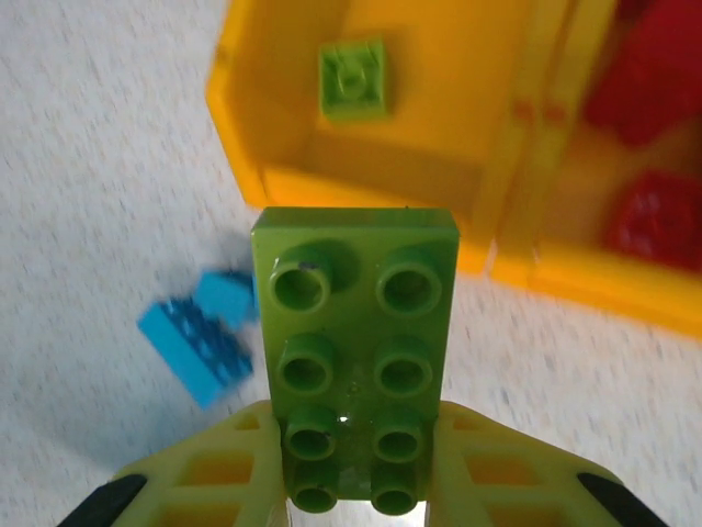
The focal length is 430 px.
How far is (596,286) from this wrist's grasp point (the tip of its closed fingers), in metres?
0.115

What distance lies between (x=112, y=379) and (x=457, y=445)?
281mm

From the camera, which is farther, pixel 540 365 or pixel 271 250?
pixel 540 365

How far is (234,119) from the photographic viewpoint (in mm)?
175

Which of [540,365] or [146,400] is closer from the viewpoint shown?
[540,365]

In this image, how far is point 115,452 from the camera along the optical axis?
0.283 m

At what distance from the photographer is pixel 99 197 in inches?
11.31

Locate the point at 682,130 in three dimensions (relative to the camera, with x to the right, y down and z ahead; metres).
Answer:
(0.140, -0.058, 0.180)

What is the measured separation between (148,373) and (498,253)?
229 mm

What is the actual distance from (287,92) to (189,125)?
0.095 meters

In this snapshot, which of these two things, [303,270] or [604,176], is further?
[604,176]

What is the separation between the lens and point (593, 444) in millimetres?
195

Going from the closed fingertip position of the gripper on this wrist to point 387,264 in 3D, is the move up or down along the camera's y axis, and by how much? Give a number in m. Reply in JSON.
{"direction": "up", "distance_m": 0.035}

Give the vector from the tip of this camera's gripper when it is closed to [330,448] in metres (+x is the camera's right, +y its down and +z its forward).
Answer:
(-0.006, 0.000, -0.012)

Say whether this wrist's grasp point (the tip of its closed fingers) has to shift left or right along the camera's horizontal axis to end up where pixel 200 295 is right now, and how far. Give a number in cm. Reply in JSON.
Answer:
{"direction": "left", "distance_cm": 8.1}

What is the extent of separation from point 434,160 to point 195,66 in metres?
0.162

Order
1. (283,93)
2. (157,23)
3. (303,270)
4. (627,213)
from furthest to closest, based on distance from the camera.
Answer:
(157,23) → (283,93) → (627,213) → (303,270)

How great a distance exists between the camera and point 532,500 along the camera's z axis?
0.187ft

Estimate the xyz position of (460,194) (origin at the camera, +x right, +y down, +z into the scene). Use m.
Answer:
(0.053, -0.036, 0.210)

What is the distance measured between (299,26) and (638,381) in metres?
0.220

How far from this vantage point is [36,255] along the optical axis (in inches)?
12.06

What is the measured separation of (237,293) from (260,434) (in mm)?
148

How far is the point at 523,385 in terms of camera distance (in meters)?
0.204

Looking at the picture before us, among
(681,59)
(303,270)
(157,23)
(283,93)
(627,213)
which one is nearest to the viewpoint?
(303,270)

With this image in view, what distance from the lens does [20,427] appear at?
31.2cm

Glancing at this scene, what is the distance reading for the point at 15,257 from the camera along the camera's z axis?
12.31 inches

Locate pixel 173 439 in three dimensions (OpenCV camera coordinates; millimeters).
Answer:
(-113, 108, 268)
